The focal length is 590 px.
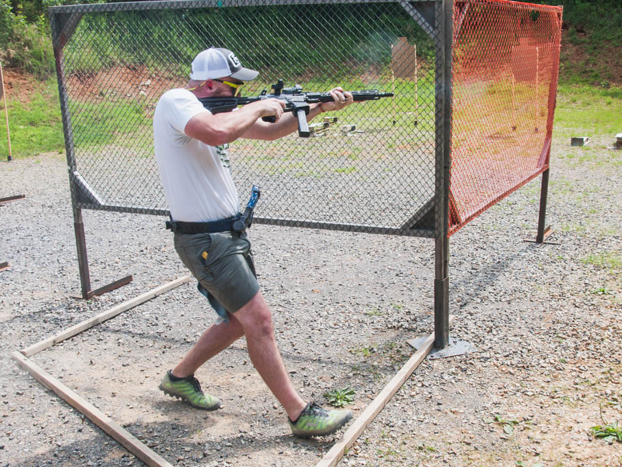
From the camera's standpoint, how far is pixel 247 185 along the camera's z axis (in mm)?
8981

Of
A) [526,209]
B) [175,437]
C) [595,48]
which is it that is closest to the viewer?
[175,437]

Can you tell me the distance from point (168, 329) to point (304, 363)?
1190mm

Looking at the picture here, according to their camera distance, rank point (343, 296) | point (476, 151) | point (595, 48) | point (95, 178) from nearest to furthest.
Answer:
point (476, 151), point (343, 296), point (95, 178), point (595, 48)

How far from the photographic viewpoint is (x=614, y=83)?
18692 millimetres

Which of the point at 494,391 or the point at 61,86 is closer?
the point at 494,391

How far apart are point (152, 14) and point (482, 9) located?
163 inches

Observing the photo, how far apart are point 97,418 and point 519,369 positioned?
2484 mm

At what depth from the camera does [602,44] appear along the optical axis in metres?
20.8

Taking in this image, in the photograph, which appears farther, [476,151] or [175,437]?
[476,151]

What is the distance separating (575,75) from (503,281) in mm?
17163

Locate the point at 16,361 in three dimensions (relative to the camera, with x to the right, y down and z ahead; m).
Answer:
(-1.97, 0.86, 4.01)

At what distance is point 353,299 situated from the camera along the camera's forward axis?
4.85m

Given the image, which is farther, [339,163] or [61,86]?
[339,163]

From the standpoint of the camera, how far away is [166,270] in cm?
571

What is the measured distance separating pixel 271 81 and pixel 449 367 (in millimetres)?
4884

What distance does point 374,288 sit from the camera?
16.6ft

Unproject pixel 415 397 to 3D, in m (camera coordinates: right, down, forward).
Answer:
(0.60, 0.94, 3.38)

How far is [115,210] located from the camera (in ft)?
15.6

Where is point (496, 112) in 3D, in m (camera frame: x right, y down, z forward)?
(1.42, -0.92, 4.51)

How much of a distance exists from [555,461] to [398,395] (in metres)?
0.92

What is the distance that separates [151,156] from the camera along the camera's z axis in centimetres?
1210

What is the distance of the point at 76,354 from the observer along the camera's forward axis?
412 cm
